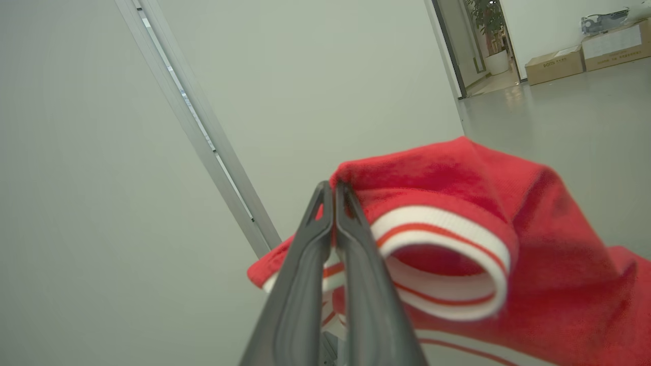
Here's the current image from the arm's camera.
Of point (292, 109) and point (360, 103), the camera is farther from point (360, 103).
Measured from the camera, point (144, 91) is 506 mm away.
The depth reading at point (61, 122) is 433 mm.
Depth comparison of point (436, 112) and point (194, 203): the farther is point (436, 112).
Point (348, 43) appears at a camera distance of 794 mm.
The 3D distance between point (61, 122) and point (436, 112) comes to 1134 mm.
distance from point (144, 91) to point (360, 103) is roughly 590 mm
